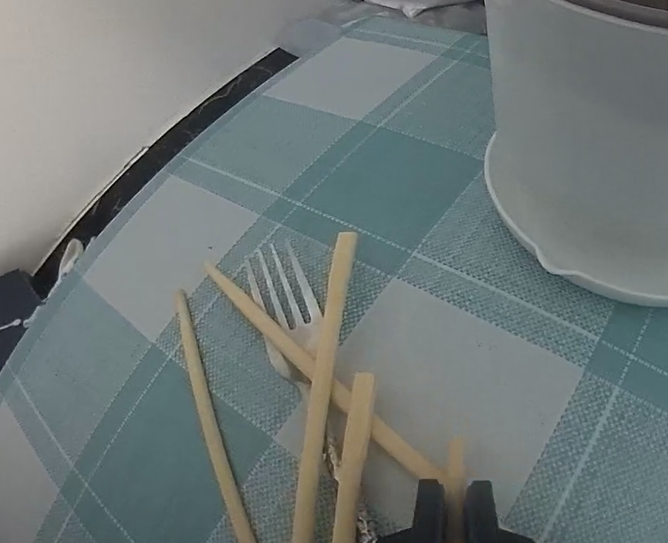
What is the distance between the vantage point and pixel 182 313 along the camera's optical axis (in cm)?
18.5

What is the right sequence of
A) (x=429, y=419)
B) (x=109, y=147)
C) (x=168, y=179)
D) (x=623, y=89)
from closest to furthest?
(x=623, y=89) < (x=429, y=419) < (x=168, y=179) < (x=109, y=147)

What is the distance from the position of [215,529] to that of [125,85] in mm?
979

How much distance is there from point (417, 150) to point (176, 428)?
0.501ft

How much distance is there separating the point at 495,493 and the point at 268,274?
117 millimetres

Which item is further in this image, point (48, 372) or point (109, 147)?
point (109, 147)

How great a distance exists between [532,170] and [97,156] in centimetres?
99.1

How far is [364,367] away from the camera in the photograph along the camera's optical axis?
0.153 metres

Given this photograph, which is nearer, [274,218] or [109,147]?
[274,218]

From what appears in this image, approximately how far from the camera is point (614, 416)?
0.119 metres

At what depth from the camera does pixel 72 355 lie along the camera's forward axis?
0.645ft

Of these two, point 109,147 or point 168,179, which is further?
point 109,147

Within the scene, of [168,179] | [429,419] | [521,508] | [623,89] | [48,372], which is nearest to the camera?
[623,89]

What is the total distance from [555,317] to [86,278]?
0.714ft

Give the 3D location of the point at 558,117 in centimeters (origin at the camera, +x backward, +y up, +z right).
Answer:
(-10.7, 4.2, 5.3)

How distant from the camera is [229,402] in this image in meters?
0.159

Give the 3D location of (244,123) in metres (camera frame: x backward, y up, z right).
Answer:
(-0.259, 0.084, -0.054)

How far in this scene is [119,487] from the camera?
0.498 feet

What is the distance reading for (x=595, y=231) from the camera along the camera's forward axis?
125 millimetres

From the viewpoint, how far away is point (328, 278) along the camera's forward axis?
6.61 inches

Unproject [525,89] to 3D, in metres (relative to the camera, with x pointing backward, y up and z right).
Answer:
(-0.113, 0.050, 0.047)

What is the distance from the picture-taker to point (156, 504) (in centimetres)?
14.4

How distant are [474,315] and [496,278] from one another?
0.017m
